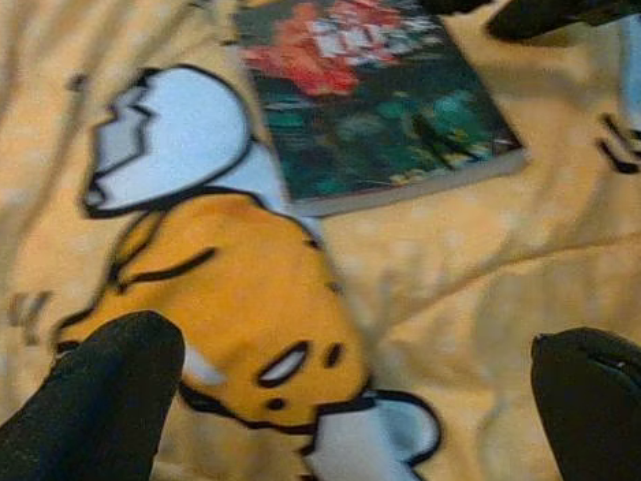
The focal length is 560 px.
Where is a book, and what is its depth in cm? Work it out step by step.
Pixel: (379, 116)
Endpoints: (266, 122), (463, 57)
Apparent size = √((463 - 266)² + (122 - 57)²) = 207 px
Actual size ≈ 13.4 cm
Depth = focal length · actual size / apparent size = 560 · 13.4 / 207 = 36.3 cm
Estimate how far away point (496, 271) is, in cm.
32.0
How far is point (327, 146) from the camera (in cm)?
32.8
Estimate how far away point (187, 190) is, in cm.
30.1
